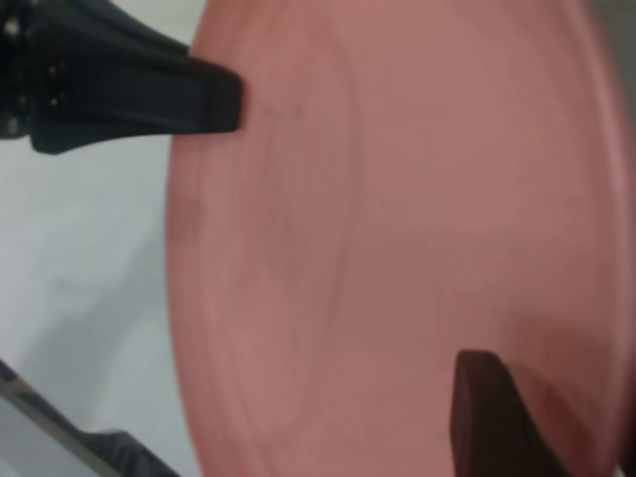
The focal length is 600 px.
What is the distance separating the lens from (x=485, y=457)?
87 mm

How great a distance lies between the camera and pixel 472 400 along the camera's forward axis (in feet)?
0.338

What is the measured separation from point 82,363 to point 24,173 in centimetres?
21.2

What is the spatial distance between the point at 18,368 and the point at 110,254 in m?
0.123

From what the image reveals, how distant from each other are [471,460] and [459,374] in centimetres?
3.2

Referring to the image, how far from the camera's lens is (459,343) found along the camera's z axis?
0.168 meters

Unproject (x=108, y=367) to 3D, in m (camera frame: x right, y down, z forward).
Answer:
(-0.146, 0.089, 0.435)

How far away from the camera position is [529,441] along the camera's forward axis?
0.091m

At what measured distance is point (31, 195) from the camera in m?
0.546

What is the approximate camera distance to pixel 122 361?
42.9 centimetres

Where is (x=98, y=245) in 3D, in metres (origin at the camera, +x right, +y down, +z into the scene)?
(-0.167, 0.002, 0.475)

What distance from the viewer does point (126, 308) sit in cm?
44.3

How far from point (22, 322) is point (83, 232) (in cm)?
9.3

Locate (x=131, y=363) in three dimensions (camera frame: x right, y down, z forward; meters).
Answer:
(-0.126, 0.084, 0.424)

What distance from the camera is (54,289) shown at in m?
0.490

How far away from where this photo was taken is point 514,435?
92mm

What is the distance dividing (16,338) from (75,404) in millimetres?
96

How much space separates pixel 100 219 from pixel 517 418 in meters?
0.437
